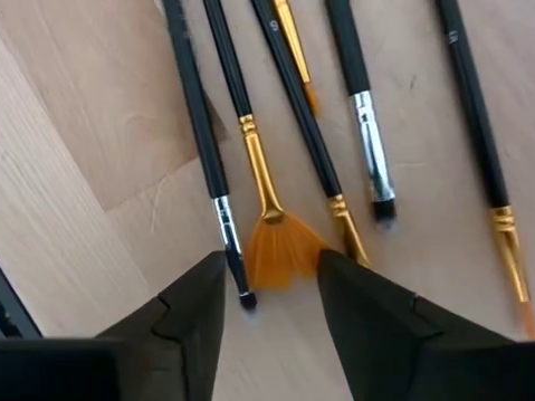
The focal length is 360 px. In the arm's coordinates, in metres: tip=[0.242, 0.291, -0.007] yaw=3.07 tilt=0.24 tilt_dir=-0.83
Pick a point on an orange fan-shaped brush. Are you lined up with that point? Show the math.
Orange fan-shaped brush: at (275, 241)
Where the gripper would land: (270, 264)
Error right in the image ≈ 0.001 m
Error up in the image ≈ 0.008 m
Image right, in the arm's axes = (cos(yaw), sin(yaw)) = (cos(3.07), sin(3.07)) = (-0.997, 0.072)
Image up, in the arm's axes = (-sin(yaw), cos(yaw)) = (-0.072, -0.997)
Move = error right × image right + error up × image up = 0.001 × (-0.997, 0.072) + 0.008 × (-0.072, -0.997) = (-0.002, -0.008) m
Goal = tip + move = (0.242, 0.291) + (-0.002, -0.008) = (0.240, 0.283) m
Length of the move = √((-0.002)² + (-0.008)²) = 0.008 m
Lined up (within 0.02 m)? 0.008 < 0.02, so yes
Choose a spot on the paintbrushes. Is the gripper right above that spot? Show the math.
Paintbrushes: at (306, 124)
Where the gripper would land: (270, 264)
Error right in the image ≈ 0.009 m
Error up in the image ≈ 0.041 m
Image right, in the arm's axes = (cos(yaw), sin(yaw)) = (cos(3.07), sin(3.07)) = (-0.997, 0.072)
Image up, in the arm's axes = (-sin(yaw), cos(yaw)) = (-0.072, -0.997)
Move = error right × image right + error up × image up = 0.009 × (-0.997, 0.072) + 0.041 × (-0.072, -0.997) = (-0.012, -0.040) m
Goal = tip + move = (0.242, 0.291) + (-0.012, -0.040) = (0.230, 0.251) m
Length of the move = √((-0.012)² + (-0.040)²) = 0.042 m
Lined up (within 0.02 m)? 0.042 ≥ 0.02, so no
